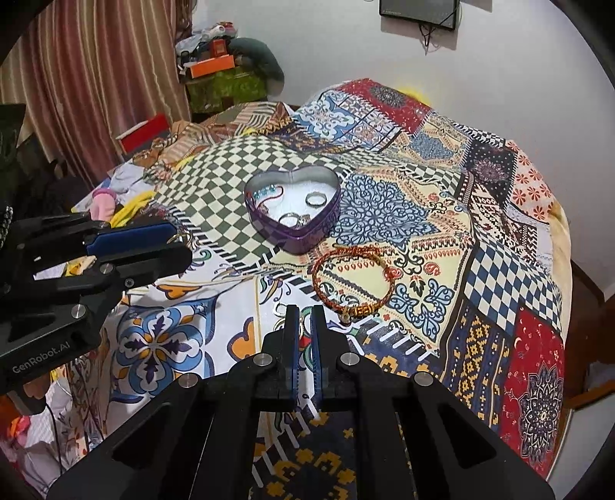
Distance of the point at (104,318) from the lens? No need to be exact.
7 cm.
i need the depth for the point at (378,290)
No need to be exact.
16 cm.
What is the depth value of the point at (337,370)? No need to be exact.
7 cm.
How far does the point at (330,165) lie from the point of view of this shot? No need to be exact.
29 cm.
